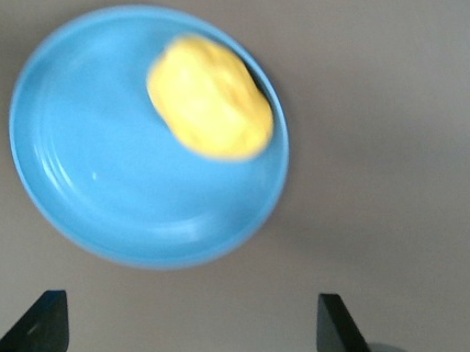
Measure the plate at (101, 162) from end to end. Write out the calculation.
Actual span: about 19.8 cm
Edge pixels: (10, 137), (288, 137)
Apparent span = 288 - 10 = 278 px
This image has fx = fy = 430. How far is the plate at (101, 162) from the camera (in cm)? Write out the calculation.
Depth = focal length * actual span / apparent span = 430 * 19.8 / 278 = 30.6 cm
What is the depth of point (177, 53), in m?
0.26
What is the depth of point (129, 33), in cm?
28.3
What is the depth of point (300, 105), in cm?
31.4
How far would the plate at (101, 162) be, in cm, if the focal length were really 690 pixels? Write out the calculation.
Depth = focal length * actual span / apparent span = 690 * 19.8 / 278 = 49.1 cm
